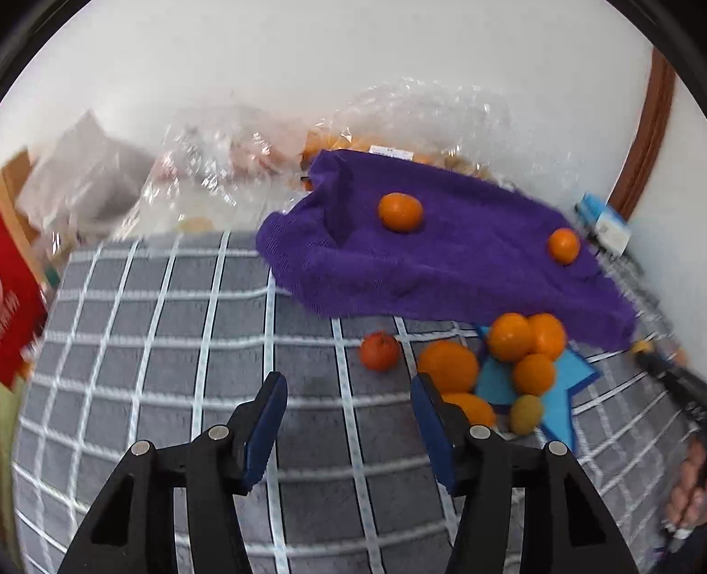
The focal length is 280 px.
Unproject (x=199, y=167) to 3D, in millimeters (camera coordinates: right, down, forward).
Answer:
(-155, -125, 235)

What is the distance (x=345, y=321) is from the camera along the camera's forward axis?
18.0 centimetres

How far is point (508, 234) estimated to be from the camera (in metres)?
0.293

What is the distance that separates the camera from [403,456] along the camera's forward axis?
0.124 meters

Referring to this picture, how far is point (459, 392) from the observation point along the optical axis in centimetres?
13.7

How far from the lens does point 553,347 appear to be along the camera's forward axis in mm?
158

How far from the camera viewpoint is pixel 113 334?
0.458 feet

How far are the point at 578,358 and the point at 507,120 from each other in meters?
0.402

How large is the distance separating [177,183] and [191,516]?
0.899 ft

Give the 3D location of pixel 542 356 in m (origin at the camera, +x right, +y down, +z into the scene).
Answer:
(0.127, 0.044, 0.151)

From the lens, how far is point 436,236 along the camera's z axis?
10.07 inches

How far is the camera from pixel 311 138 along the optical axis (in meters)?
0.326

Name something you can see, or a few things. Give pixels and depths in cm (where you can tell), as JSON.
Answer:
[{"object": "red box", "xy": [9, 300]}, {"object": "redder fruit", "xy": [379, 352], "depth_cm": 15.1}, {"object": "small yellow-green fruit", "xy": [526, 414], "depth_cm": 12.9}]

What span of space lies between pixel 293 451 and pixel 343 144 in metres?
0.346

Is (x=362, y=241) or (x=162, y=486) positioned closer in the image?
(x=162, y=486)

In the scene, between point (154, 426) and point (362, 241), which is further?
point (362, 241)

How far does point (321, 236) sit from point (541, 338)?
16.6cm

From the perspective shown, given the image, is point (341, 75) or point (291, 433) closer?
point (291, 433)
